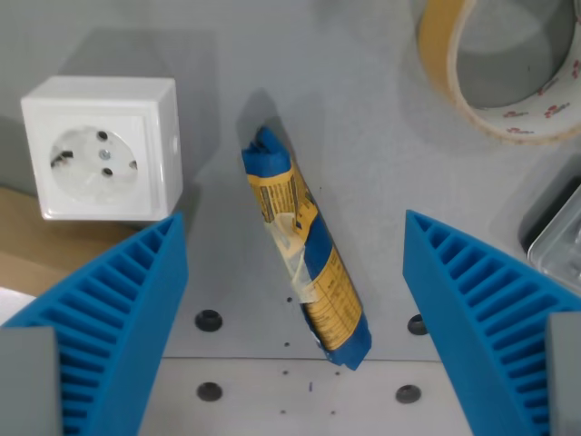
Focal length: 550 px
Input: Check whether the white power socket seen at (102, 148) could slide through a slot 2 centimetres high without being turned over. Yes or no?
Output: No
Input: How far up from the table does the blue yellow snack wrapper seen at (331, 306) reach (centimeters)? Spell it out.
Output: Four centimetres
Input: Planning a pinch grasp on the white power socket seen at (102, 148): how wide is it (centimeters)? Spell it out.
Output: Seven centimetres
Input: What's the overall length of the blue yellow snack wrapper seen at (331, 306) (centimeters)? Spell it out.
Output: Fifteen centimetres
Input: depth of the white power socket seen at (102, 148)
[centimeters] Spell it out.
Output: Twenty-seven centimetres
